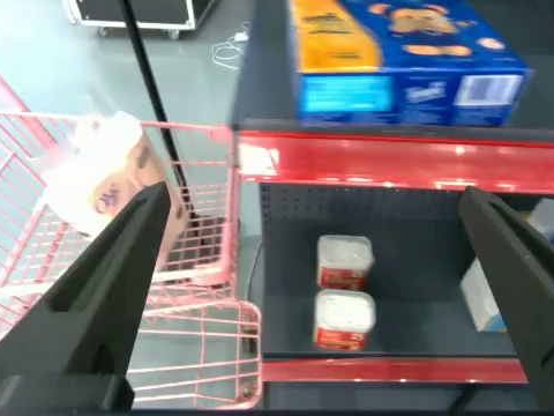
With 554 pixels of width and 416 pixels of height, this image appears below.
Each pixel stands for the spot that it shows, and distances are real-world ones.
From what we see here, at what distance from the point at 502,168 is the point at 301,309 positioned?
439 mm

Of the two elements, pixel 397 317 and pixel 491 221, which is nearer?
pixel 491 221

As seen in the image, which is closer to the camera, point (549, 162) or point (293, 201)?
point (549, 162)

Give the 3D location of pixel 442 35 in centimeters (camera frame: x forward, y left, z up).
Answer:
(27.7, -12.4, 12.9)

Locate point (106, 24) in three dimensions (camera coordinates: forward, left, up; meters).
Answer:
(2.324, 1.035, 1.115)

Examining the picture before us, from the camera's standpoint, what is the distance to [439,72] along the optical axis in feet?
0.802

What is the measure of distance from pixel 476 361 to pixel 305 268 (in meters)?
0.316

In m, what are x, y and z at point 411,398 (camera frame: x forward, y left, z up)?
(0.910, -0.334, -0.471)

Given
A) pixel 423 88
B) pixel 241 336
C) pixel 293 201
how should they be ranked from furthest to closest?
pixel 241 336 → pixel 293 201 → pixel 423 88

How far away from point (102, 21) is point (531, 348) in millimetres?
2755

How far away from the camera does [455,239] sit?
0.740 meters

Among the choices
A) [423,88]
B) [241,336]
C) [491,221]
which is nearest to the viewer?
[491,221]

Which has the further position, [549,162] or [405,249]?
[405,249]

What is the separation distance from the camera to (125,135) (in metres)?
0.539

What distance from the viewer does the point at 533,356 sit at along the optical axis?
0.085 meters

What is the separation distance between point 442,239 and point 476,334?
0.199 m

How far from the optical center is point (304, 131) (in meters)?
0.275

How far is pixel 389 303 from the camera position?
0.645 m

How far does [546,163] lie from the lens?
272 millimetres

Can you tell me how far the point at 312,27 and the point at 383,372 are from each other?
1.716 ft

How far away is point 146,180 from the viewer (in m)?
0.557

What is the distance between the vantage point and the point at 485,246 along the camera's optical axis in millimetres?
108
